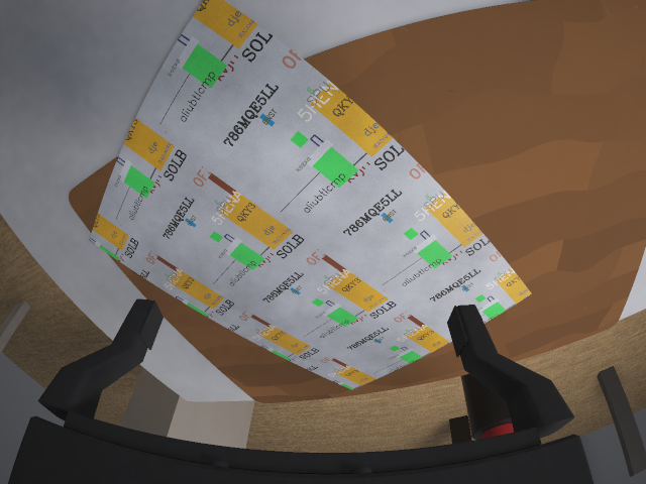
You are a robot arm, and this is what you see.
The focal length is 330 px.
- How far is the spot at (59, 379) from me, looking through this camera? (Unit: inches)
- The spot at (59, 379) sits about 3.1 inches away.
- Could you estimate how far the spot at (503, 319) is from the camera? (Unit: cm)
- I'd estimate 25.0 centimeters.
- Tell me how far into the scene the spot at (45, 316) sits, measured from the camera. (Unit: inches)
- About 65.9 inches from the camera.
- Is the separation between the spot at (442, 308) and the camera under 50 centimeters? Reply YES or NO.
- YES.
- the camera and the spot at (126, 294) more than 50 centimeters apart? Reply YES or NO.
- NO.
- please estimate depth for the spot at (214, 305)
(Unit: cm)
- Looks like 25.9 centimeters.
